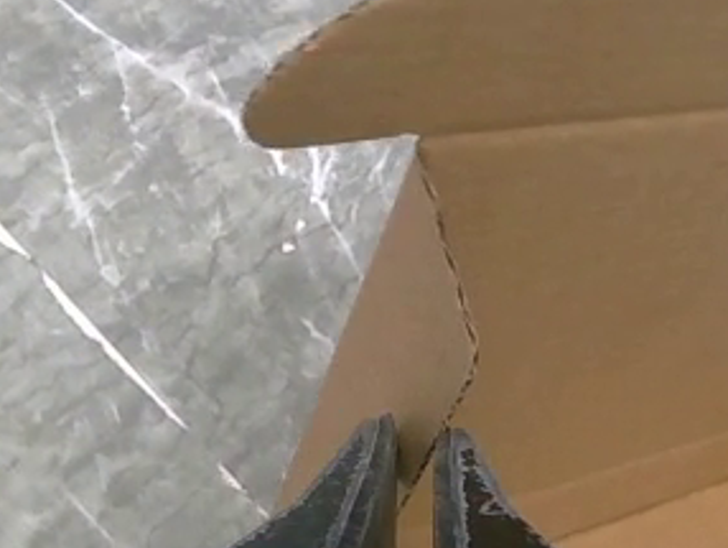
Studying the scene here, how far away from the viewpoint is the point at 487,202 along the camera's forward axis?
15.8cm

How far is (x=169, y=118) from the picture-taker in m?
0.35

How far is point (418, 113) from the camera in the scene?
0.440 ft

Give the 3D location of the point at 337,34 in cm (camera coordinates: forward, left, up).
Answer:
(11.9, 0.3, 2.8)

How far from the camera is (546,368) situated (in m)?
0.21

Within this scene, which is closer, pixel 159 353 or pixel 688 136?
pixel 688 136

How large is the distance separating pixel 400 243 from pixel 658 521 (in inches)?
7.46

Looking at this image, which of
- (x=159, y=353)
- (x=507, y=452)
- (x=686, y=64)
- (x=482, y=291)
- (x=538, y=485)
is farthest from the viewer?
(x=159, y=353)

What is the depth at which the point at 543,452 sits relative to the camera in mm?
242

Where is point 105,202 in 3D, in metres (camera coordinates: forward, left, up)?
(0.322, 0.080, 0.022)

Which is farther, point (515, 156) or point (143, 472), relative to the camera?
point (143, 472)

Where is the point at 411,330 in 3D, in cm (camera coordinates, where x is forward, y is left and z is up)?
(15.6, -0.8, -0.9)

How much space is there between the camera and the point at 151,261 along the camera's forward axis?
1.030 ft

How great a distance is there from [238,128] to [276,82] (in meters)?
0.24

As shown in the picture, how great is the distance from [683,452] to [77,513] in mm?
170

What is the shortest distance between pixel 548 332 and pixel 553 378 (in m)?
0.02

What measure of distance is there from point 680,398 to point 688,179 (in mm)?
96

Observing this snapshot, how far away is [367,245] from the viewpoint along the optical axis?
0.34m

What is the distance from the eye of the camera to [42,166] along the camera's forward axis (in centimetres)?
32.3

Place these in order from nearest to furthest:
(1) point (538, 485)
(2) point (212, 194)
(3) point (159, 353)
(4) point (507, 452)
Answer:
(4) point (507, 452) < (1) point (538, 485) < (3) point (159, 353) < (2) point (212, 194)

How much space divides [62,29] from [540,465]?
0.23 meters

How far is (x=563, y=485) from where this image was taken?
26.3cm
